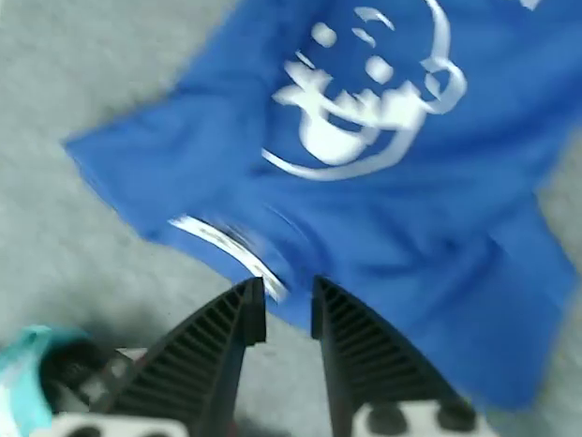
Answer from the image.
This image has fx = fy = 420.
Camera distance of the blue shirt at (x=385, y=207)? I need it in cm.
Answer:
26.0 cm
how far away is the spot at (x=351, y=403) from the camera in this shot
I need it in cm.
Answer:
8.1 cm
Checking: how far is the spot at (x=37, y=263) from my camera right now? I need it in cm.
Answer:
32.1 cm
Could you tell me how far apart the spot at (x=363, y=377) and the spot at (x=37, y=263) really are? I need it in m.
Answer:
0.311 m
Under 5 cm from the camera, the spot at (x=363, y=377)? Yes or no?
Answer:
no
